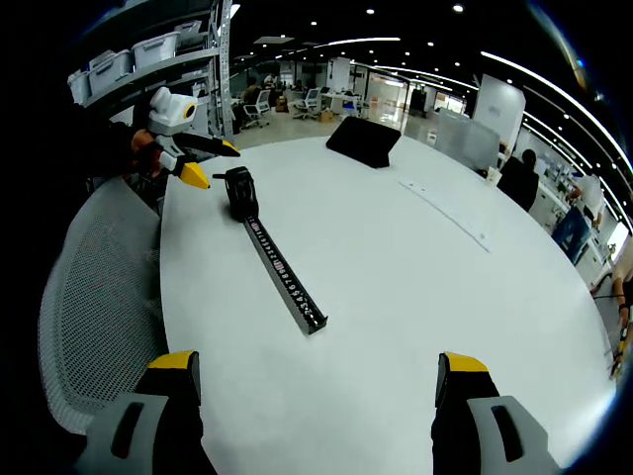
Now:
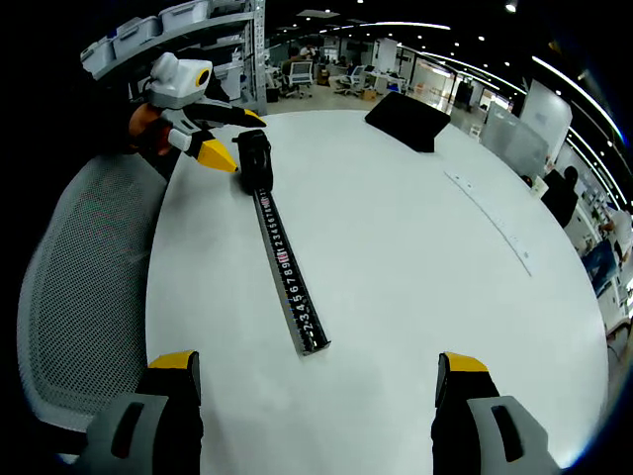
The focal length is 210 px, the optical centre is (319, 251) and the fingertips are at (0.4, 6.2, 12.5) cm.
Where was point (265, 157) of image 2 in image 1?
[251, 190]
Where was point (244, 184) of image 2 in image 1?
[234, 213]
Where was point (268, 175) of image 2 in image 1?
[254, 204]
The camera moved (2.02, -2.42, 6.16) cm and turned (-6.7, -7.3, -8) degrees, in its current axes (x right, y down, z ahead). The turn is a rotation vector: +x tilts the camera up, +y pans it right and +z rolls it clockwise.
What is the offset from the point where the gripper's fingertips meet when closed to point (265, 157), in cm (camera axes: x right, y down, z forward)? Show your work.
In image 1: (251, 190)
Lens distortion: small
With the camera's turn undone = (251, 190) rotated by (6.7, 7.3, 8) degrees = (288, 157)
Disparity in x = 288 − 265 = 23 px
Pixels from centre = 288 − 319 = -31 px
Depth = (focal length × move right − pixels from centre × move ahead) / disparity = (210 × 2.02 − (-31) × 6.16) / 23 = (424.2 − (-190.96)) / 23 = 615.16 / 23 = 26.7 cm
Right of the camera ≈ -7.5 cm
Down from the camera ≈ -13.1 cm
From the fingertips = (right, down, depth) − fingertips = (-7.5, -13.1, 26.7) − (0.4, 6.2, 12.5) = (-7.9, -19.3, 14.2) cm
Would the fingertips close on that exact spot? no
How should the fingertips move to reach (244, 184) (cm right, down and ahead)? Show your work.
In image 1: (234, 213)
Lens distortion: small
With the camera's turn undone = (234, 213) rotated by (6.7, 7.3, 8) degrees = (269, 179)
Disparity in x = 269 − 244 = 25 px
Pixels from centre = 269 − 319 = -50 px
Depth = (focal length × move right − pixels from centre × move ahead) / disparity = (210 × 2.02 − (-50) × 6.16) / 25 = (424.2 − (-308)) / 25 = 732.2 / 25 = 29.3 cm
Right of the camera ≈ -11.3 cm
Down from the camera ≈ -10.1 cm
From the fingertips = (right, down, depth) − fingertips = (-11.3, -10.1, 29.3) − (0.4, 6.2, 12.5) = (-11.7, -16.3, 16.8) cm
Would the fingertips close on that exact spot? no
